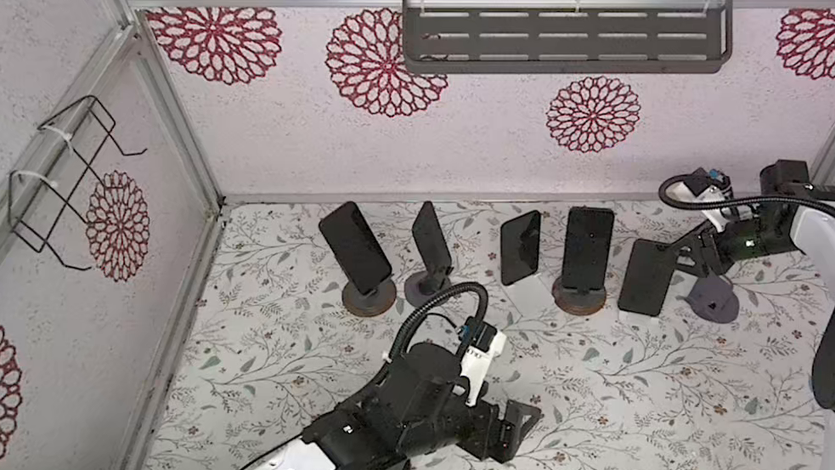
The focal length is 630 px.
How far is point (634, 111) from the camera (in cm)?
114.6
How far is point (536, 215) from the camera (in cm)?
99.1
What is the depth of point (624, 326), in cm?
105.2
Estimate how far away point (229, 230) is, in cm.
119.9
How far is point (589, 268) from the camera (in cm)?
102.1
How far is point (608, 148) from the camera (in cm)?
121.4
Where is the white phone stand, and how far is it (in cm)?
(533, 300), 108.5 cm
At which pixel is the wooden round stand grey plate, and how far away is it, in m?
(578, 302), 1.081 m
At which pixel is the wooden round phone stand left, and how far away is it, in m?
(360, 304), 1.062 m
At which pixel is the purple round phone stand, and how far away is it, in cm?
(420, 287), 108.9 cm
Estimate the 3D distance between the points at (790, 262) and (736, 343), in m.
0.220
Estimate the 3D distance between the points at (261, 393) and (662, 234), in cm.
75.6
